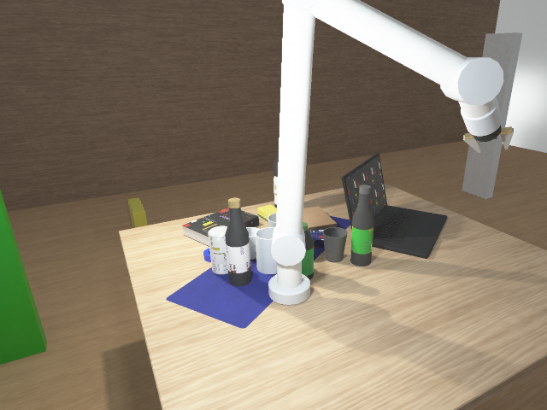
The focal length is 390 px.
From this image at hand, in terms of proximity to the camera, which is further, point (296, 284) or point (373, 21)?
point (296, 284)

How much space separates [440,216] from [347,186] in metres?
0.43

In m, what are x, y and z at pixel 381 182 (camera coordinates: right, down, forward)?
(0.410, -0.086, 1.443)

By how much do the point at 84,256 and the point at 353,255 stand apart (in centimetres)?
203.4

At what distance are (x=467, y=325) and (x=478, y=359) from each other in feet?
0.35

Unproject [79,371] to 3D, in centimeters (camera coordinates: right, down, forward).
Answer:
(-77.4, 67.1, 162.3)

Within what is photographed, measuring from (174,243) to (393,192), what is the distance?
93.7 cm

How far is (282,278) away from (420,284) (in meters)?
0.37

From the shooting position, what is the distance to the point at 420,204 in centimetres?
151.2

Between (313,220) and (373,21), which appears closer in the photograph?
(373,21)

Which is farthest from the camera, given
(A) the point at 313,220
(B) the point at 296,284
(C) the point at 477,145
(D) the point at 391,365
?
(A) the point at 313,220

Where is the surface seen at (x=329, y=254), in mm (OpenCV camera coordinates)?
(162, 142, 1109)

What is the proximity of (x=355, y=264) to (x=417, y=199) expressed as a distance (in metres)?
0.62

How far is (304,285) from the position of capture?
37.41 inches

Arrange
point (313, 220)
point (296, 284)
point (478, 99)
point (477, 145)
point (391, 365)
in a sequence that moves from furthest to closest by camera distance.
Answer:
point (313, 220) > point (296, 284) > point (477, 145) > point (391, 365) > point (478, 99)

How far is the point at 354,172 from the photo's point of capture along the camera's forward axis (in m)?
1.24

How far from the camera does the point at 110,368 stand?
5.346 ft

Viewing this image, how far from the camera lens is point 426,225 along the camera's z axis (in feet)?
4.25

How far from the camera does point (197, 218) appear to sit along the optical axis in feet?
4.80

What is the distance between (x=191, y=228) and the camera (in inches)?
50.90

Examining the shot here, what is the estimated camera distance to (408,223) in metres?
1.32

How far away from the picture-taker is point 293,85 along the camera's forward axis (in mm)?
769

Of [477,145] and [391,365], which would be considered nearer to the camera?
[391,365]
